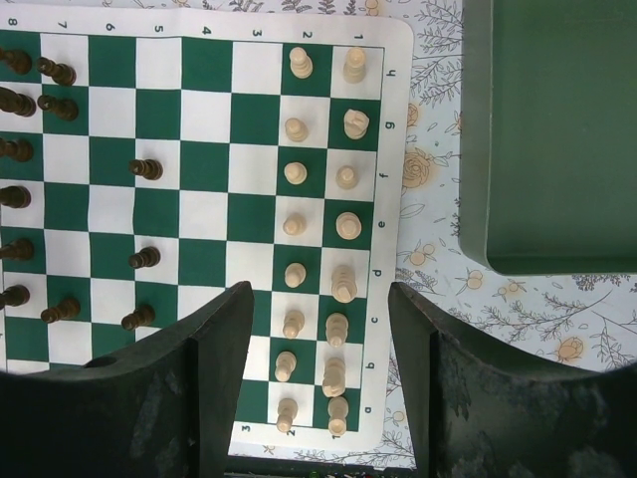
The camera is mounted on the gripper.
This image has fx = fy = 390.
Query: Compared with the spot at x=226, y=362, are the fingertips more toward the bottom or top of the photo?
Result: top
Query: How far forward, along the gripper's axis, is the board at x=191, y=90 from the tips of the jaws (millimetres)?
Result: 194
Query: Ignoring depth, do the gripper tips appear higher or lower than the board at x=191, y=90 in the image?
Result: lower
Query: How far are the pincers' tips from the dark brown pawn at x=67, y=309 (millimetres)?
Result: 255
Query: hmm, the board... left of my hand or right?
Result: left
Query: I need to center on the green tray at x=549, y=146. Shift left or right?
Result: right
